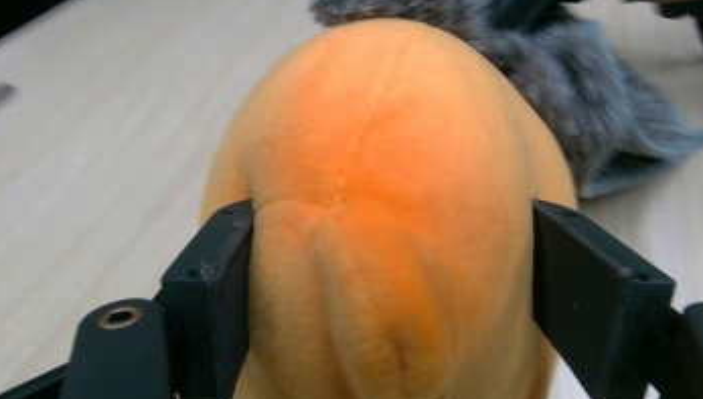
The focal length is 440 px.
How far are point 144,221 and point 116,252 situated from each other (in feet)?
0.070

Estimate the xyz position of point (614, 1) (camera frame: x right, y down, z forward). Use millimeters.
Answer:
(204, -154, 338)

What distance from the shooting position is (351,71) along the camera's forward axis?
3.47 inches

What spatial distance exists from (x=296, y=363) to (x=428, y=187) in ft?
0.127

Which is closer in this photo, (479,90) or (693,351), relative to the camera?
(693,351)

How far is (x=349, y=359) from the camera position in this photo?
7.4 cm

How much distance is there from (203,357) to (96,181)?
239 mm

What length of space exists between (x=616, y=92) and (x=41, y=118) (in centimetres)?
36.5

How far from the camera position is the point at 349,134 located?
0.082 m

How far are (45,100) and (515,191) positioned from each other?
381 mm

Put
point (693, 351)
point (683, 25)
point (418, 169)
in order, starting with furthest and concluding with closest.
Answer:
point (683, 25)
point (418, 169)
point (693, 351)

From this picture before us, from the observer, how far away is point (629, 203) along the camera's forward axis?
20.4 cm

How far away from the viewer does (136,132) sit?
29.5cm

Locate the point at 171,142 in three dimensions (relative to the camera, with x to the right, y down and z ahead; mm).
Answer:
(-115, -36, 282)

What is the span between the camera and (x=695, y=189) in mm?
204

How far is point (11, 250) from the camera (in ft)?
0.765

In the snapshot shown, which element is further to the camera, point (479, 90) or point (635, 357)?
point (479, 90)

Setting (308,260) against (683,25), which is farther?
(683,25)

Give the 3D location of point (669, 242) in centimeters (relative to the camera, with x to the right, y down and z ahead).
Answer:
(13.7, 1.8, 18.7)

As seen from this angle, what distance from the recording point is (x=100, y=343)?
5.8 centimetres

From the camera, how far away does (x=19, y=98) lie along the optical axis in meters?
0.352

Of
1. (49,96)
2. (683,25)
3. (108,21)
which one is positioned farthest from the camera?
(108,21)

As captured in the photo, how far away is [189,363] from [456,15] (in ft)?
0.390
